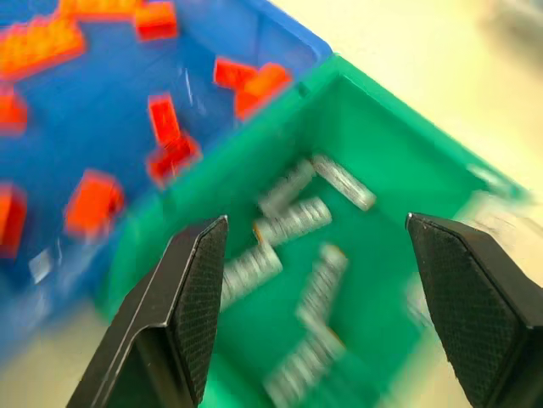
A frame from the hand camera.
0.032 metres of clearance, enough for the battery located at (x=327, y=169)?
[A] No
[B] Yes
[B]
